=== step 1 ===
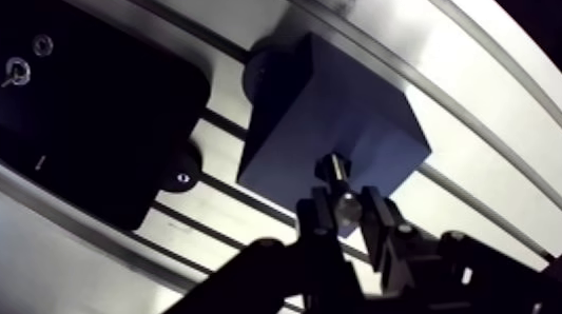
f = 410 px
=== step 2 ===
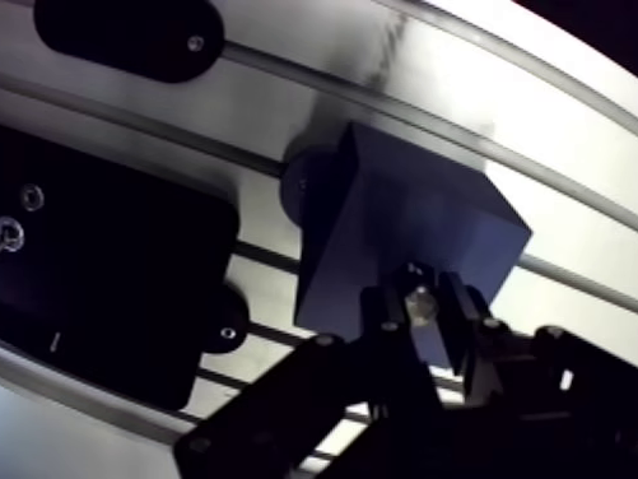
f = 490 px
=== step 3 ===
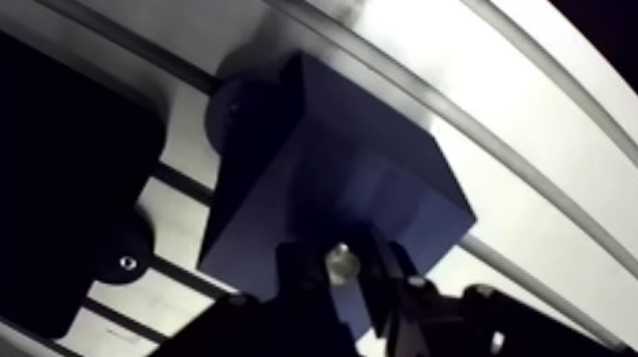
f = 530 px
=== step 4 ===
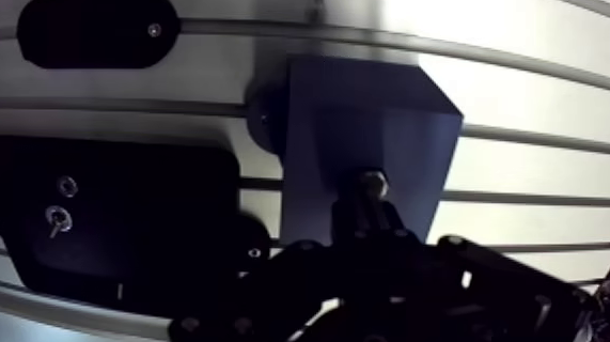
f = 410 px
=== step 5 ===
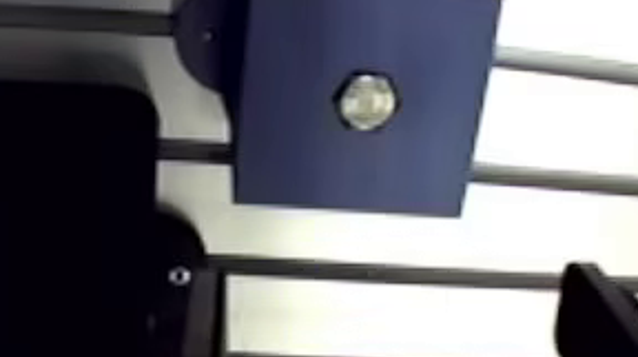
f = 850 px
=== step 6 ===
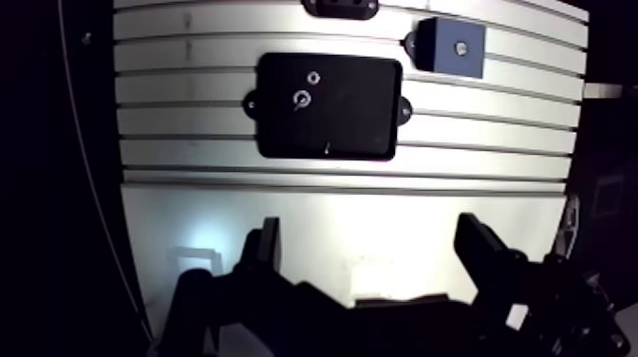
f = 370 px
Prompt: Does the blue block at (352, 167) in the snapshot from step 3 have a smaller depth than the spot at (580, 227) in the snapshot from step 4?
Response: Yes.

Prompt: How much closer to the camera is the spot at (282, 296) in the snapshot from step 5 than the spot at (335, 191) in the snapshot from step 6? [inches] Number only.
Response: 7.5

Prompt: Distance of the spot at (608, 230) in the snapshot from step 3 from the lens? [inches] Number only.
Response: 11.2

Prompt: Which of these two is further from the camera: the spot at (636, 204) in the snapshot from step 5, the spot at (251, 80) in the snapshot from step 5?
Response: spot at (636, 204) in the snapshot from step 5

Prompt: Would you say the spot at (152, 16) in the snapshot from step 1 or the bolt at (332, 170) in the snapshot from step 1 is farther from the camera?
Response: spot at (152, 16) in the snapshot from step 1

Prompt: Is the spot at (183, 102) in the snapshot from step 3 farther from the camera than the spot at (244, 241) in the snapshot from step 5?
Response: No.

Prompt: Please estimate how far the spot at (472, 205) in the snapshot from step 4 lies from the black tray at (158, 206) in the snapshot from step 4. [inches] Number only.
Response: 8.7

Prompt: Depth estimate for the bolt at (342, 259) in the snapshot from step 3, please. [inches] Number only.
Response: 6.8

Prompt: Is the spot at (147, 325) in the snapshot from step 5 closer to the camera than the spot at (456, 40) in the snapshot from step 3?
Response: No.

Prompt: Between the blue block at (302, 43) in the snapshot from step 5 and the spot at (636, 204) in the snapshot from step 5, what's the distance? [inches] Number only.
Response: 7.7

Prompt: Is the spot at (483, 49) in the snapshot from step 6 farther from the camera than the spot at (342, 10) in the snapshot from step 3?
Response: Yes.

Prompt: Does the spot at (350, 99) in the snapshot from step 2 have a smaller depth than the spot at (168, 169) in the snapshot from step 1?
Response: Yes.

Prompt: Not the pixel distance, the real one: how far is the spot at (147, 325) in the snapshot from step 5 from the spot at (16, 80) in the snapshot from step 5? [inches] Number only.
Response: 4.6

